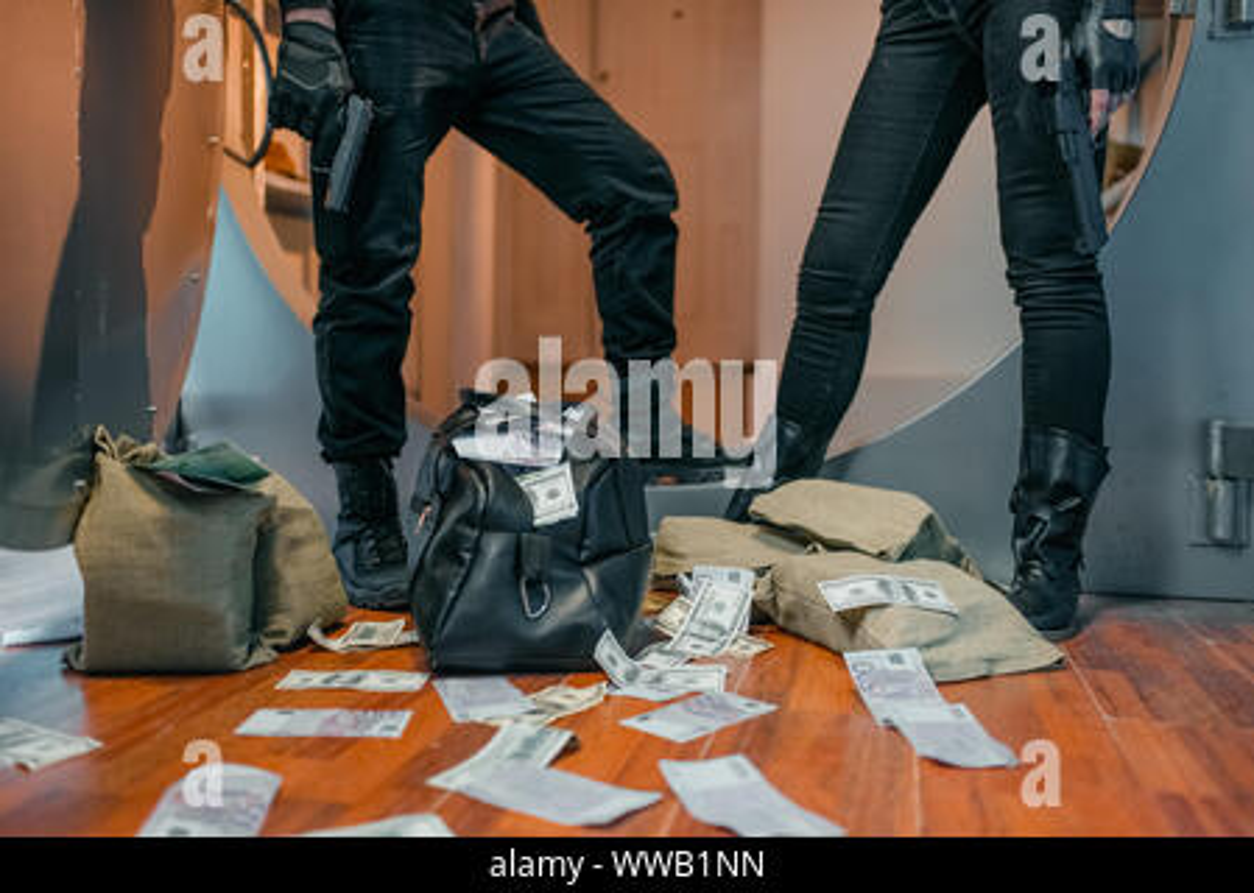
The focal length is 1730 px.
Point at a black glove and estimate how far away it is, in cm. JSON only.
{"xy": [308, 79], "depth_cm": 205.6}
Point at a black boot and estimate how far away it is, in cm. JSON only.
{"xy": [1054, 526], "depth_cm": 208.5}
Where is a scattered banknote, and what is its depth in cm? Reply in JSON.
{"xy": [557, 793], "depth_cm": 152.8}
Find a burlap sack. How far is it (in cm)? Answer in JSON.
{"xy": [909, 626], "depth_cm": 190.8}
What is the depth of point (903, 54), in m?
2.193
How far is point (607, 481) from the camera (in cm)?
195.6
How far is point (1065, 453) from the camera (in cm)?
207.7
